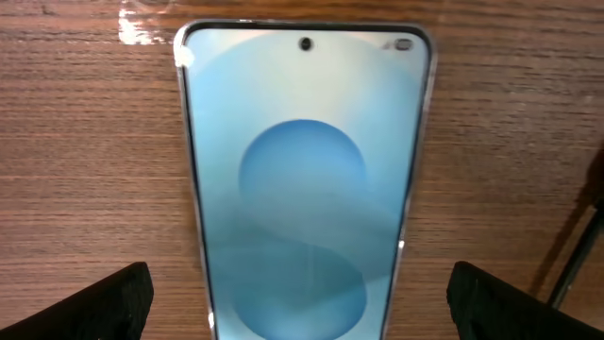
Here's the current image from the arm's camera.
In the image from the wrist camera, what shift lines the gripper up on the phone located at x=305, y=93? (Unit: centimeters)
0.2 cm to the right, 5.2 cm up
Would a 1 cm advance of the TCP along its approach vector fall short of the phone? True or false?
True
